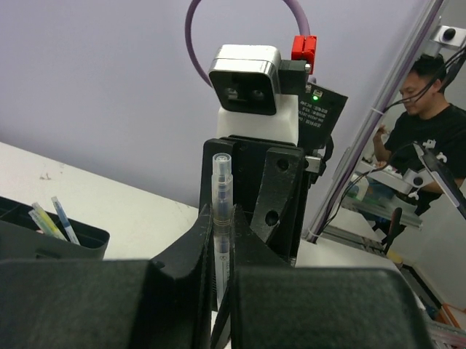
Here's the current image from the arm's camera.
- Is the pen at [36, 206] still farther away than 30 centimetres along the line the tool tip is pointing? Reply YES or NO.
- NO.
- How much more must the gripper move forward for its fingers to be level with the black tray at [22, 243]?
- 5.0 inches.
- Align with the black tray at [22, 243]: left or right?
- Left.
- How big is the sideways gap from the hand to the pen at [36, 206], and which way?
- 11.0 inches to the left.
